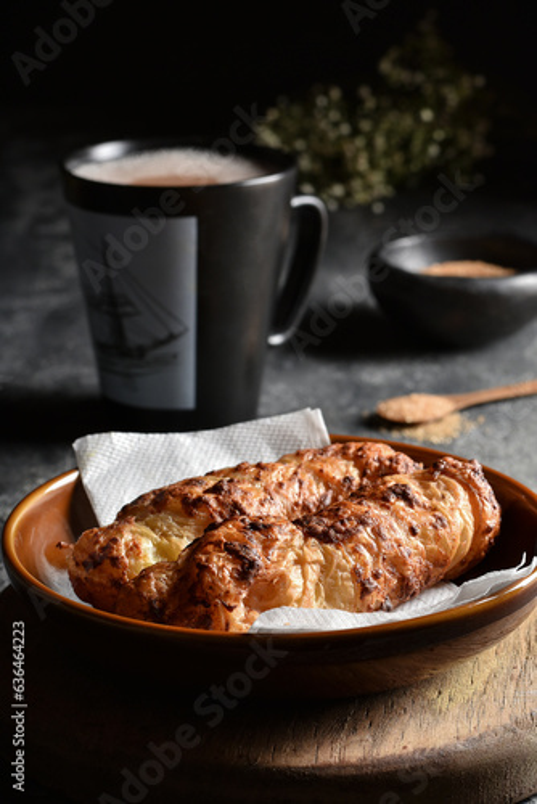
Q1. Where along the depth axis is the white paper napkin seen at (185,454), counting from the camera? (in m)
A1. 0.496 meters

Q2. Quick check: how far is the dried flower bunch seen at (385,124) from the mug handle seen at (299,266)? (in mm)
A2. 294 millimeters

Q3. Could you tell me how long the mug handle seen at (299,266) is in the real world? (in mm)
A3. 64 millimeters

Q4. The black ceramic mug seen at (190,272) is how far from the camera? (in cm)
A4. 57.2 centimeters

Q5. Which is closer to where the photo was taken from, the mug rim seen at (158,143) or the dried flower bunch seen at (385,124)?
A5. The mug rim

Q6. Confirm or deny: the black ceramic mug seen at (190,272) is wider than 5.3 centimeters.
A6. Yes

